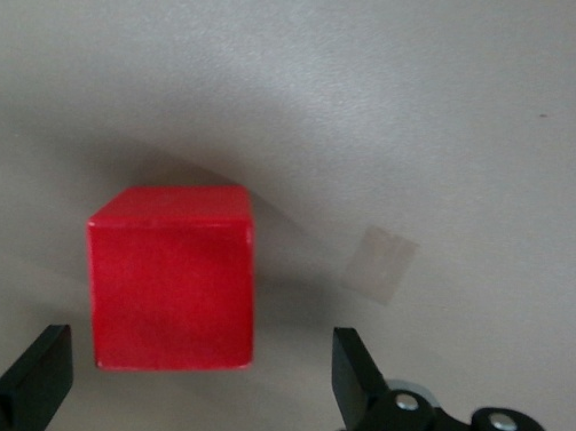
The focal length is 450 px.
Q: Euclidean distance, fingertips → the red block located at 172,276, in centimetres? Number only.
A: 4.5
